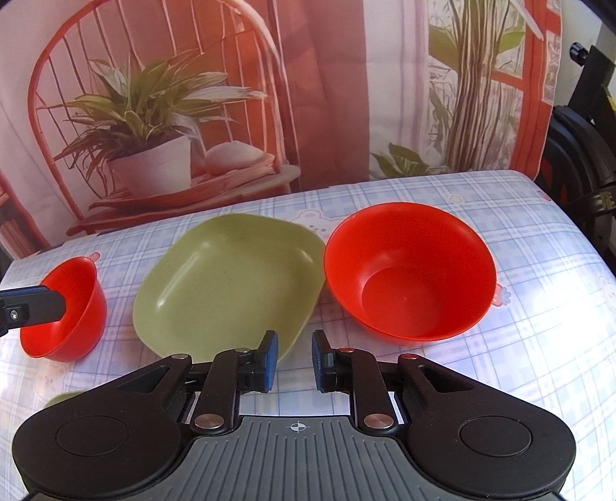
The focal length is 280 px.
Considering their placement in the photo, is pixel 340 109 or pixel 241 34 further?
pixel 340 109

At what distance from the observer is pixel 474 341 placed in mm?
183

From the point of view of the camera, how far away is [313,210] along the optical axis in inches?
12.10

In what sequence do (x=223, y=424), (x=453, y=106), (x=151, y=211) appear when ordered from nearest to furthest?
1. (x=223, y=424)
2. (x=453, y=106)
3. (x=151, y=211)

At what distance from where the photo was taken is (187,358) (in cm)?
8.6

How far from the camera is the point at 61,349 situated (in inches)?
6.89

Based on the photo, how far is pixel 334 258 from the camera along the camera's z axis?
19.6 centimetres

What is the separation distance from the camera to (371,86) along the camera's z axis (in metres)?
0.339

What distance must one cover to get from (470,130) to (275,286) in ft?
1.405

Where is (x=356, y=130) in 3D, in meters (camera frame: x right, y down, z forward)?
(0.094, -0.208, 0.396)

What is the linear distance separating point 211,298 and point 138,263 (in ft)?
0.399

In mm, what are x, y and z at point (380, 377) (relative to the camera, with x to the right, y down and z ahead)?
(24, 31, 75)

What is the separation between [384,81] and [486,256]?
30.3cm

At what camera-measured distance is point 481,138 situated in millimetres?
392

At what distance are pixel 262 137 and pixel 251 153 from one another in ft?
0.098

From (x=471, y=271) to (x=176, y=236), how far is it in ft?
0.985

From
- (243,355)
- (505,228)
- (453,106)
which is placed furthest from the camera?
(453,106)

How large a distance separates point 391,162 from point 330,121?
0.417 feet

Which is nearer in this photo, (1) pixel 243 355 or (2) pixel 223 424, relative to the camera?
(2) pixel 223 424

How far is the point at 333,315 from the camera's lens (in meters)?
0.219

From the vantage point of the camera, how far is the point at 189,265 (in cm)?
25.8

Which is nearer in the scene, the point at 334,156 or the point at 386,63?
the point at 386,63

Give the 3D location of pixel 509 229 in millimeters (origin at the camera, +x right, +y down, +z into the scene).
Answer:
(231, -41, 246)
